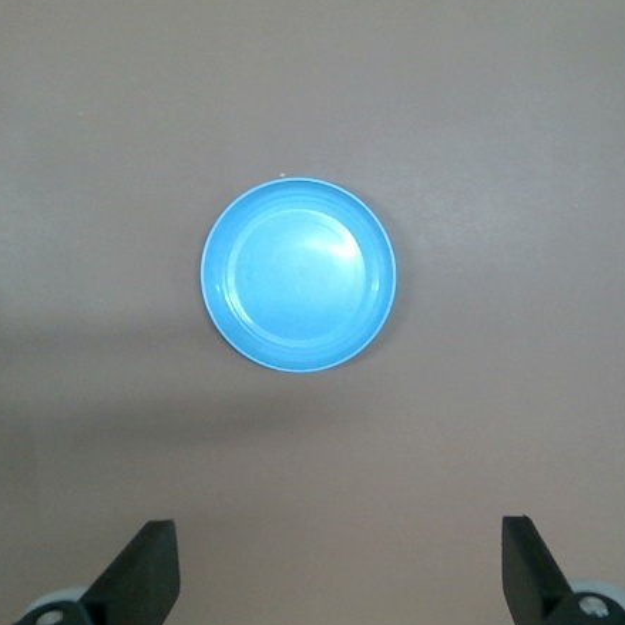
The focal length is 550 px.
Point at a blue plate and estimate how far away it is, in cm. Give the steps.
Pixel: (298, 259)
Edges: (201, 274), (395, 274)
Size in pixels = 395 - 201 = 194 px
Real size ≈ 19.8 cm
Distance from the camera = focal length * real size / size in pixels = 550 * 19.8 / 194 = 56.1 cm
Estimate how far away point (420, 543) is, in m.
0.622
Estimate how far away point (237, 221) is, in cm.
56.3
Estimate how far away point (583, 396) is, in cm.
61.5
